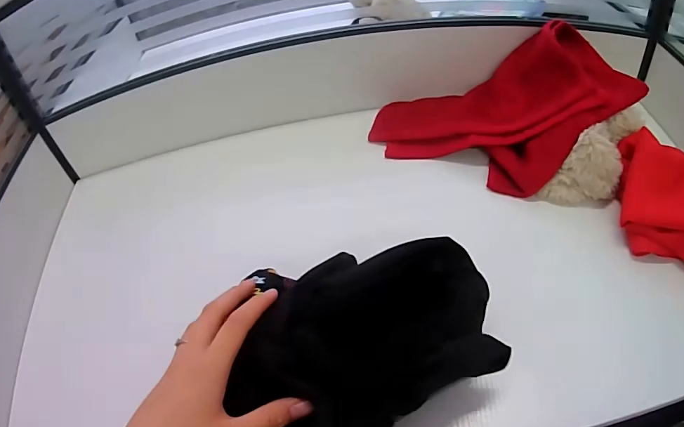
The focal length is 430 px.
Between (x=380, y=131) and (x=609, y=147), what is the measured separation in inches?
11.84

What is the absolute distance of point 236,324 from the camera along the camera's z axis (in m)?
0.292

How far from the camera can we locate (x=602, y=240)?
0.445m

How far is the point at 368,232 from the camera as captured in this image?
50.0 centimetres

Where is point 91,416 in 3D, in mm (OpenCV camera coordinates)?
(-302, 224, 408)

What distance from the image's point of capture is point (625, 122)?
0.460 m

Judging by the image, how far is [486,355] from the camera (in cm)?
30.5

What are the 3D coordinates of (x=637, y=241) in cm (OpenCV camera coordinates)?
(34.0, 1.6, 41.7)

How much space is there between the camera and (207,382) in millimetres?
260

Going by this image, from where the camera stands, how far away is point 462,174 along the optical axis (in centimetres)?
52.6

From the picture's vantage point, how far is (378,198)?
0.526 meters

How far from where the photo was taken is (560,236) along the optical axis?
45.5 centimetres

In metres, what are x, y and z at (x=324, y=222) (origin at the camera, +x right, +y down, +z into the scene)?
(-0.021, 0.011, 0.519)
